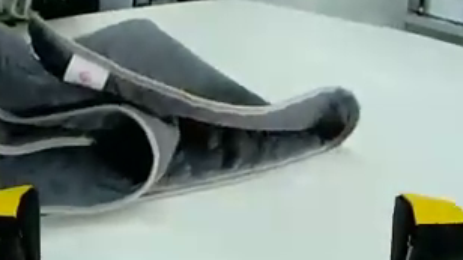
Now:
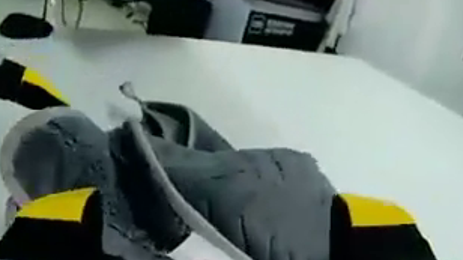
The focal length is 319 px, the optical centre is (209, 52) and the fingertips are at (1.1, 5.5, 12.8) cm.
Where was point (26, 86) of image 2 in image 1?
out of view
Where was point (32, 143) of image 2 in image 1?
out of view
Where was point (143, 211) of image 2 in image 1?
[47, 60]
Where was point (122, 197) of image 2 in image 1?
[34, 59]
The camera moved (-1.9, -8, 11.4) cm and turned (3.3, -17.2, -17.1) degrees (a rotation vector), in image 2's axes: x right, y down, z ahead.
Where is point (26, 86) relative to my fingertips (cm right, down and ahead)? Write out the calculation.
Match in image 1: out of view, so can't triangulate
Depth by eye ≈ 23.0 cm
Right of the camera ≈ -15.1 cm
Down from the camera ≈ 2.8 cm
Offset = (right, down, depth) − fingertips = (-15.1, 2.8, 23.0) − (1.1, 5.5, 12.8) = (-16.2, -2.7, 10.2) cm
Between the fingers? no
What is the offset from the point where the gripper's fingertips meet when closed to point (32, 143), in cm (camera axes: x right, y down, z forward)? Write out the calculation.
Match in image 1: out of view, so can't triangulate
Depth by eye ≈ 13.5 cm
Right of the camera ≈ -8.7 cm
Down from the camera ≈ 4.5 cm
Offset = (right, down, depth) − fingertips = (-8.7, 4.5, 13.5) − (1.1, 5.5, 12.8) = (-9.8, -1.0, 0.7) cm
Between the fingers? no
